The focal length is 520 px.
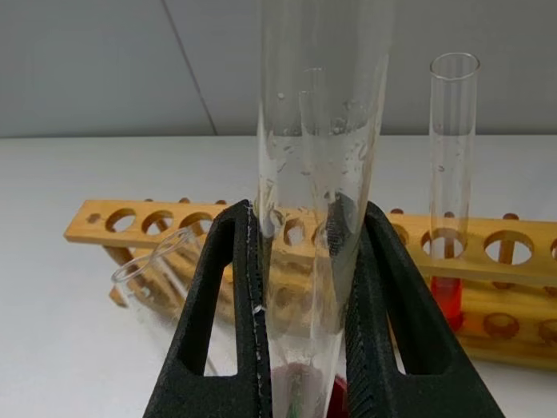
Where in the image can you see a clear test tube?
(319, 128)

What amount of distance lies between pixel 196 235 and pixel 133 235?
0.043 m

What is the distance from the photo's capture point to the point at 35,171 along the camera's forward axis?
596 mm

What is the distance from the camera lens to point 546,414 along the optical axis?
278 millimetres

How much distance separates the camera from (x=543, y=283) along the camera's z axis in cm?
24.4

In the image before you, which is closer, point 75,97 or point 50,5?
point 50,5

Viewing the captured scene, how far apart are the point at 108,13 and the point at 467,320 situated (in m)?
0.409

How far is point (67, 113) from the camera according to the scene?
0.608 m

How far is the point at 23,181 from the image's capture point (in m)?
0.588

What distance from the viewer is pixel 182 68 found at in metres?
0.511

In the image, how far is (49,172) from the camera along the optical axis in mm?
586

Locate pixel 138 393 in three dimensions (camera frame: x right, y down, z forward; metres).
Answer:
(-0.096, 0.126, 0.344)

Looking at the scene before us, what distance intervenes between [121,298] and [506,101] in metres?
0.343

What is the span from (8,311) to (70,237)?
143mm

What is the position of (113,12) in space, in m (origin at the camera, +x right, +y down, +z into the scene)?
(-0.154, -0.182, 0.486)

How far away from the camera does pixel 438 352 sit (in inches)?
3.67

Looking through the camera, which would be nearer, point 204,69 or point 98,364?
point 98,364

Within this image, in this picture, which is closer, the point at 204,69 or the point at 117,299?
the point at 117,299
